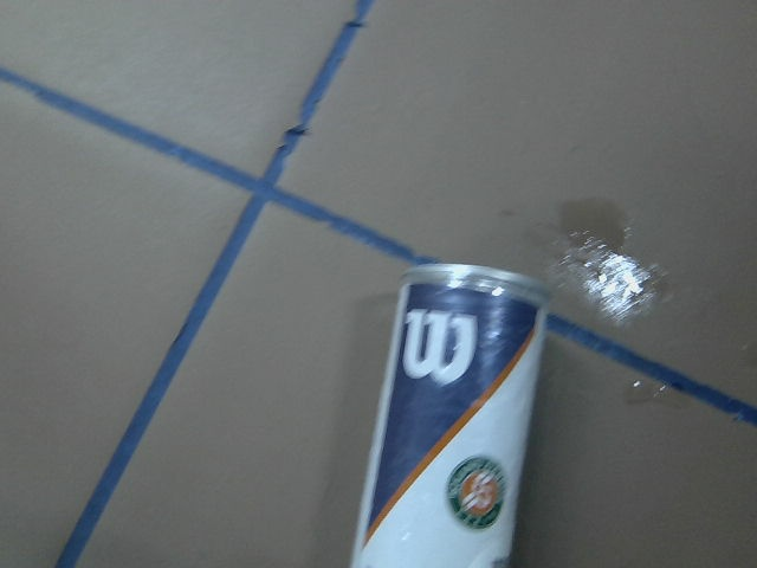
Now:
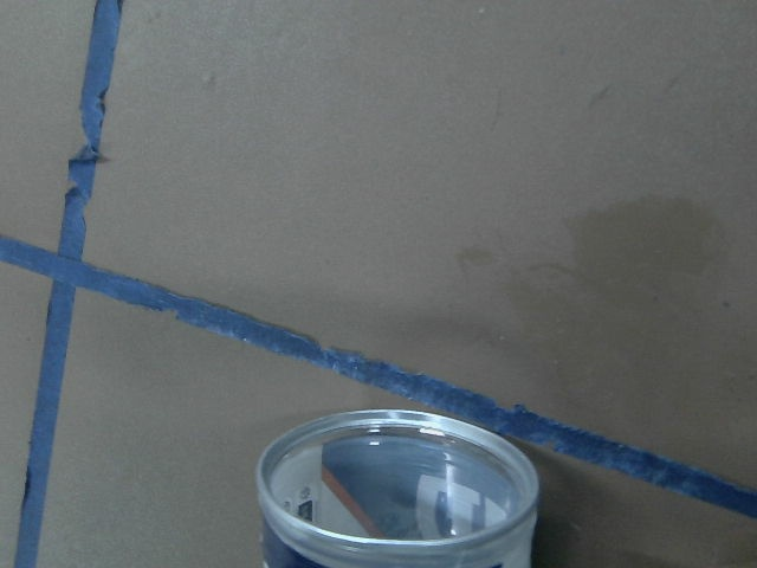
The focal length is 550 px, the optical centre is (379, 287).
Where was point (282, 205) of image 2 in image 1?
[406, 174]
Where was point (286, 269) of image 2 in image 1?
[403, 207]
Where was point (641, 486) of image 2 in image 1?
[589, 349]
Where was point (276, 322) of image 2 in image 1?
[391, 236]
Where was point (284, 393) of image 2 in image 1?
[388, 278]
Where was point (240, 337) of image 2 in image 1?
[367, 242]
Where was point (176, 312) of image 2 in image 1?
[330, 223]
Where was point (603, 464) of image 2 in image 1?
[569, 335]
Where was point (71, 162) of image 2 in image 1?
[284, 133]
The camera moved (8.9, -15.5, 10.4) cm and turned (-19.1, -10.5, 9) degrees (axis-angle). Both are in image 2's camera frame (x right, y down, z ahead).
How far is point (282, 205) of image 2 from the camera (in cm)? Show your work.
Same point in image 1: (406, 174)
Lens distortion: small
Without the rotation = (406, 174) rotated by (19.1, 10.5, -9) degrees = (483, -58)
Disparity in y = -58 - 205 = -263 px
Pixels from centre = -58 - 287 = -345 px
Depth = (focal length · move down - pixels from centre · move ahead) / disparity = (550 · (-15.5) - (-345) · 10.4) / (-263) = (-8525 - (-3588)) / (-263) = -4937 / (-263) = 18.8 cm
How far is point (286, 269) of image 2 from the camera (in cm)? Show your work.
Same point in image 1: (403, 207)
Lens distortion: small
Without the rotation = (403, 207) rotated by (19.1, 10.5, -9) degrees = (485, -14)
Disparity in y = -14 - 269 = -283 px
Pixels from centre = -14 - 287 = -301 px
Depth = (focal length · move down - pixels from centre · move ahead) / disparity = (550 · (-15.5) - (-301) · 10.4) / (-283) = (-8525 - (-3130.4)) / (-283) = -5394.6 / (-283) = 19.1 cm
